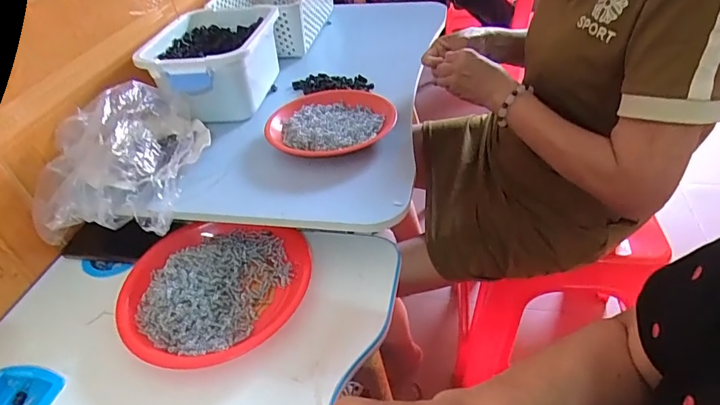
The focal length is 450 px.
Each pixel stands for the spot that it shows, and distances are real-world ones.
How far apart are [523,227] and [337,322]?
36.2 cm

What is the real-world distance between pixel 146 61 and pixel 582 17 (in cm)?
65.6

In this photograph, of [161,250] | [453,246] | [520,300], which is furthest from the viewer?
[520,300]

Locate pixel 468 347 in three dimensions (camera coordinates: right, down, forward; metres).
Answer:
(0.248, 0.329, 1.023)

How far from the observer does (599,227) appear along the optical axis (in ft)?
2.322

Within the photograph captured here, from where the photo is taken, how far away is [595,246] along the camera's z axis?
71.9cm

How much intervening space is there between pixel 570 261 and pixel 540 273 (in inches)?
2.03

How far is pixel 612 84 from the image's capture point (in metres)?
0.617

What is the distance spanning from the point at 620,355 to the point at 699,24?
1.175ft

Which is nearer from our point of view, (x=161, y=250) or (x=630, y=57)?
(x=630, y=57)

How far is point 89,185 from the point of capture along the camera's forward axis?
626 mm

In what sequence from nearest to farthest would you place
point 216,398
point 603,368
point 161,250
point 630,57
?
1. point 603,368
2. point 216,398
3. point 630,57
4. point 161,250

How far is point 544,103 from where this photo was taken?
25.15 inches

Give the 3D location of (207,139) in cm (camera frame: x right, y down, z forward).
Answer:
(-24.2, -9.9, 71.3)

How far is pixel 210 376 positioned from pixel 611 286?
69.6 centimetres

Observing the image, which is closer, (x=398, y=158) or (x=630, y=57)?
(x=630, y=57)

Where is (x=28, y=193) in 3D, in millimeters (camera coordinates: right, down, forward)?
(-462, -13, 627)

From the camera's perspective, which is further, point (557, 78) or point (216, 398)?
point (557, 78)

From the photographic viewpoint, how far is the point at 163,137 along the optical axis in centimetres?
70.7

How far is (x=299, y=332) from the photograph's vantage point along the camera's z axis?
505mm

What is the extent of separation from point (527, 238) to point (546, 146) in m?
0.195

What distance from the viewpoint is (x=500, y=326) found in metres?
0.883

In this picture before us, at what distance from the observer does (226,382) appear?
0.464m
